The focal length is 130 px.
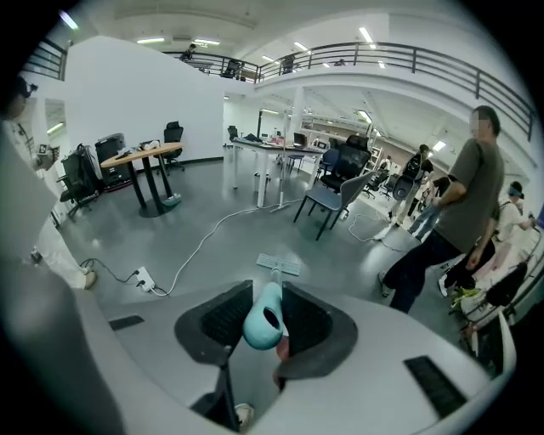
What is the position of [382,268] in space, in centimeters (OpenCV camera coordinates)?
(120.7, 55.2, 109.2)

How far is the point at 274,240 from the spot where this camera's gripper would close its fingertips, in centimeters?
111.6

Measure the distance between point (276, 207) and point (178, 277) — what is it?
1300mm

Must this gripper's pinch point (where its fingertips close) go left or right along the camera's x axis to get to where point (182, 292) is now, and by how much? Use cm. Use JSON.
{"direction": "left", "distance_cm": 59.0}

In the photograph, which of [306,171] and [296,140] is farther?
[306,171]

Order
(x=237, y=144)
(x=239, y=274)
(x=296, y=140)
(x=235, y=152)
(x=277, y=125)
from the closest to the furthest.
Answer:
(x=239, y=274), (x=237, y=144), (x=235, y=152), (x=296, y=140), (x=277, y=125)

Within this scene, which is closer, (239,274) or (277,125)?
(239,274)

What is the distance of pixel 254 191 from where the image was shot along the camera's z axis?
1959 mm

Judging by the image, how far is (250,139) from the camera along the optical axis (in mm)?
1427

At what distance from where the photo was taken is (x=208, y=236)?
43.93 inches

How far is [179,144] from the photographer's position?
3.414ft

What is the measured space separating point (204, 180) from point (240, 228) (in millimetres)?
1382

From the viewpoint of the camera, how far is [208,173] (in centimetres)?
228.5

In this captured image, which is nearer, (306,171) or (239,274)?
(239,274)

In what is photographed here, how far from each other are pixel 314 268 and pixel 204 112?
3510 mm

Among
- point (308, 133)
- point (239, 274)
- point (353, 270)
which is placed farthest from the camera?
point (308, 133)

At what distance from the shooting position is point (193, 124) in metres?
2.191

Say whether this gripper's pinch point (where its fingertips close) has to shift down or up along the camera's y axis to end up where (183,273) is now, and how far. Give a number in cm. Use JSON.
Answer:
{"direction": "down", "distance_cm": 36.1}

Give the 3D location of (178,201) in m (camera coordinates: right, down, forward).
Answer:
(-1.195, -0.200, 1.415)

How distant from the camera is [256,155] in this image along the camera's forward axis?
3.953m

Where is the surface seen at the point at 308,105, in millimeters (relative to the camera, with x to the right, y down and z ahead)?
(1039, -3162, 2885)

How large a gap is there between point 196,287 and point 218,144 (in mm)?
3203

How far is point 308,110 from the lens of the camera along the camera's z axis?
286.9cm

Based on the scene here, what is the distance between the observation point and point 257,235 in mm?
1233

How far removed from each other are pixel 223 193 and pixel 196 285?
1.329 metres

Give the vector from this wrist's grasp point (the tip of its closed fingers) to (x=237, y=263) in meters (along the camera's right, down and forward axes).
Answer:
(-0.263, 0.309, 0.845)

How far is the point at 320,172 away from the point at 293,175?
623 millimetres
